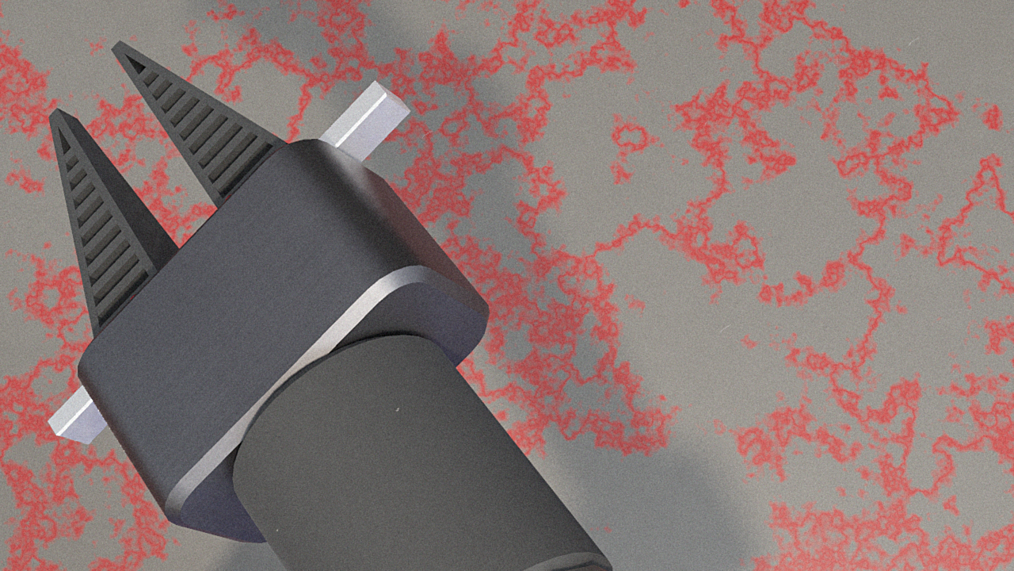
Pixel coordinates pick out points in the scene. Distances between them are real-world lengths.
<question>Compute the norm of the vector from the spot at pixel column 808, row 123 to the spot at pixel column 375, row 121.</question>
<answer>Roughly 127 cm</answer>
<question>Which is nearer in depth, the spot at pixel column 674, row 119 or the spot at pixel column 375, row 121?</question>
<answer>The spot at pixel column 375, row 121</answer>
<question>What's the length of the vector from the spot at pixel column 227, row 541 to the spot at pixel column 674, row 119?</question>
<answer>Roughly 57 cm</answer>
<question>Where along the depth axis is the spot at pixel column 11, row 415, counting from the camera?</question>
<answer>Roughly 161 cm</answer>
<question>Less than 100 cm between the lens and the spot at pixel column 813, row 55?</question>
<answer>No</answer>
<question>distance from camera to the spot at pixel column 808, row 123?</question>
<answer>Roughly 166 cm</answer>
